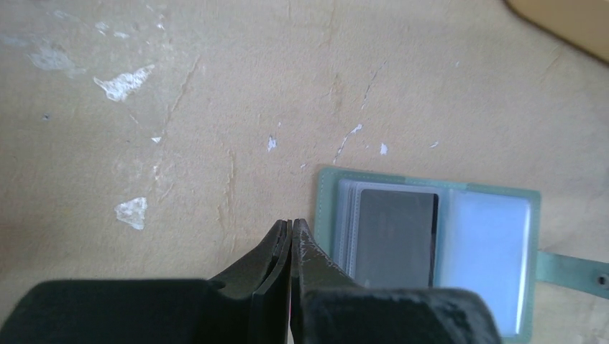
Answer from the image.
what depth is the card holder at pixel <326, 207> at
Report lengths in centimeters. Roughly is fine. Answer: 19
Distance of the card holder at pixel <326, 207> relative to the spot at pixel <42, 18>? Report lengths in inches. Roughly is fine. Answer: 7
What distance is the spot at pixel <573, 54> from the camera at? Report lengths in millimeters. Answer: 229
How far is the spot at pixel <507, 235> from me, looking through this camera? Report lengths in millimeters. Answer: 207
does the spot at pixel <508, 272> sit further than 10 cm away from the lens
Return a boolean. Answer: True
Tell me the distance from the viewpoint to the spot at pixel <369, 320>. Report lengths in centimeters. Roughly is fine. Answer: 3
